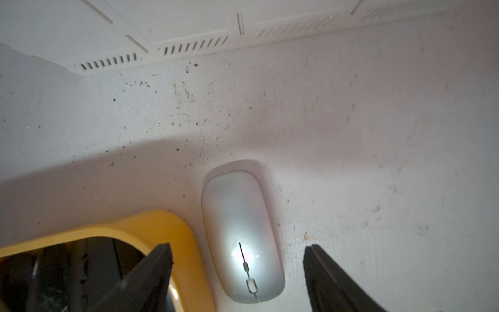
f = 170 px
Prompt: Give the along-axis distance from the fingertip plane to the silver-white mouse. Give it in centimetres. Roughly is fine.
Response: Approx. 4 cm.

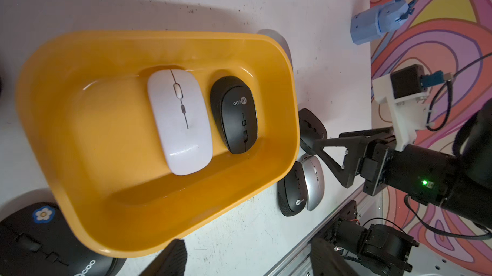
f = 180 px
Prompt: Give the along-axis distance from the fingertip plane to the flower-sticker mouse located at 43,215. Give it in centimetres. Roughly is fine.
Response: Approx. 5 cm.

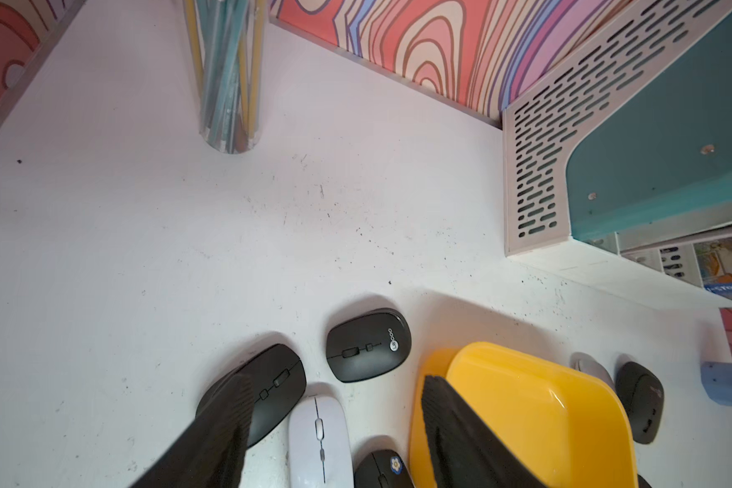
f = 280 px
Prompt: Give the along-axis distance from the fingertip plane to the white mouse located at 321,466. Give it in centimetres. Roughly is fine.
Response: Approx. 7 cm.

